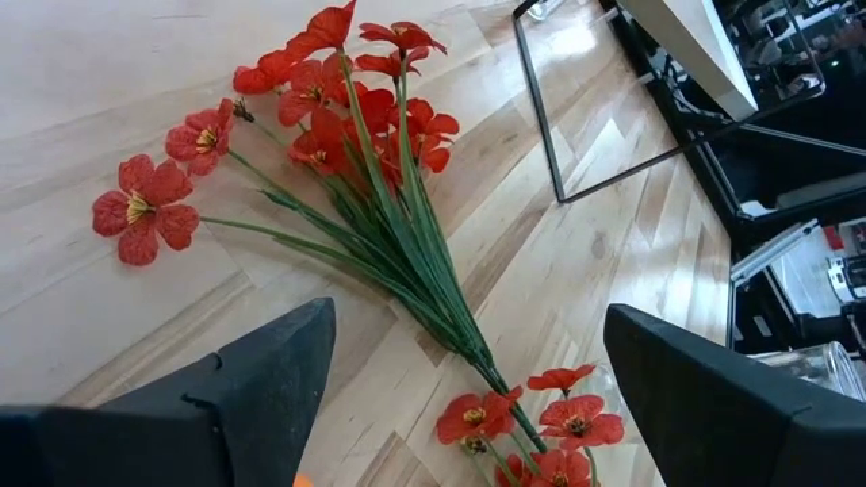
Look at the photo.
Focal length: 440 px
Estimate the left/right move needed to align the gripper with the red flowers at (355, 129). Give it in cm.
left: 4.6
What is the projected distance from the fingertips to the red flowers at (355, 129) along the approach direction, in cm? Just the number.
10.2
